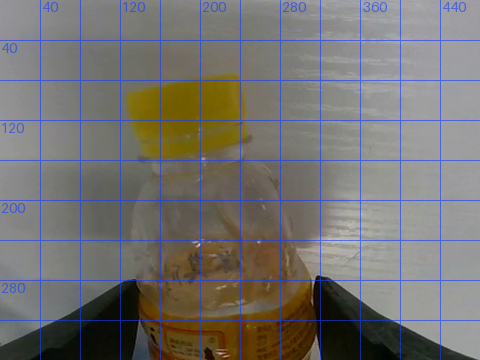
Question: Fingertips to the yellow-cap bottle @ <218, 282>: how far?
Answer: 32 mm

